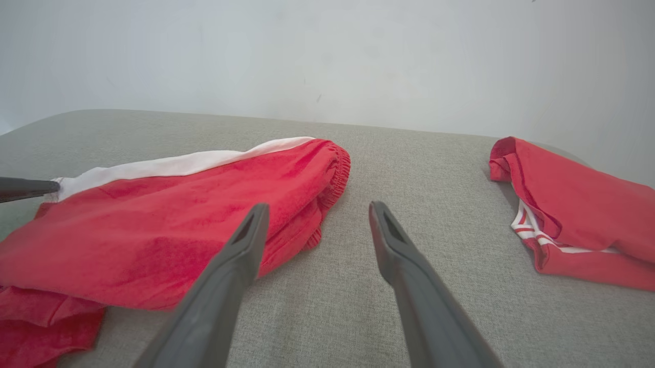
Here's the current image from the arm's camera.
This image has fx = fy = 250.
The depth of the point at x=128, y=43 is fifty-eight centimetres.
The z-distance from the camera to the point at x=138, y=271 is fifteen centimetres.
The distance between the lens and the point at x=265, y=60 is fifty-six centimetres.
The point at x=399, y=354 sits fifteen centimetres from the camera.
A straight line from the point at x=196, y=295 to the point at x=399, y=354 would be fourteen centimetres long.
